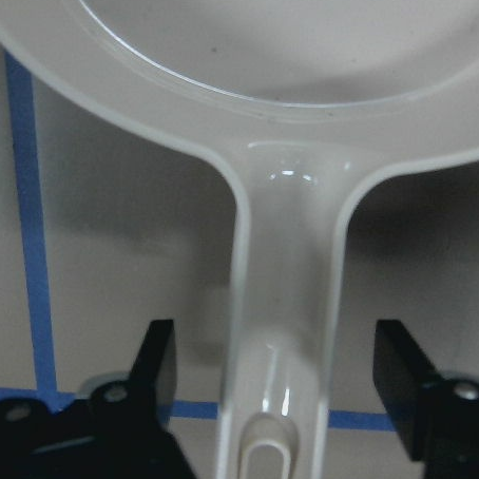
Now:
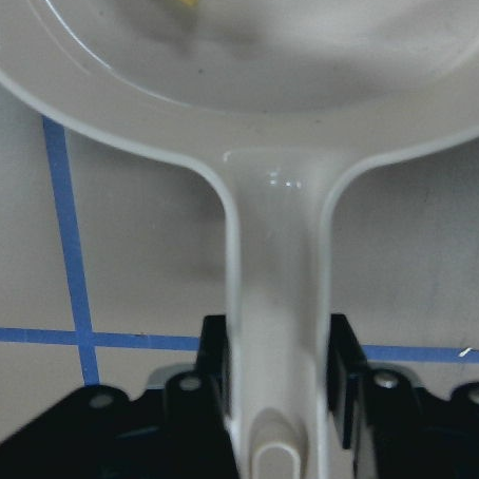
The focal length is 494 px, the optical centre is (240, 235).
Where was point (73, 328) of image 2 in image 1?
[34, 386]
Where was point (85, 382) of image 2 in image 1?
hidden
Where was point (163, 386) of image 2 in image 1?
on the gripper
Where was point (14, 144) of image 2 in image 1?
out of view
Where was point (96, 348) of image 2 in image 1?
hidden
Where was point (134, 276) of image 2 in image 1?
[110, 326]
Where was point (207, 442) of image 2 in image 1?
on the gripper
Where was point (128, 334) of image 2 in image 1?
hidden
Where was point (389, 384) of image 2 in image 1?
on the gripper
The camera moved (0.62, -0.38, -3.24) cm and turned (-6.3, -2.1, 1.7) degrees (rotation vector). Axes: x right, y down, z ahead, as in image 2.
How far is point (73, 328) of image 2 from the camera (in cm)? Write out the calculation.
Match in image 1: (34, 386)
Lens distortion: small
With the camera's turn undone = (34, 386) rotated by (6.3, 2.1, -1.7) degrees = (64, 332)
Parallax in x = 64 - 73 = -9 px, too small to triangulate
Estimated depth: about 27.7 cm
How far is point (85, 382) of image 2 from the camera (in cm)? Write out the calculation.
Match in image 1: hidden, so can't triangulate
Estimated depth: about 29.2 cm
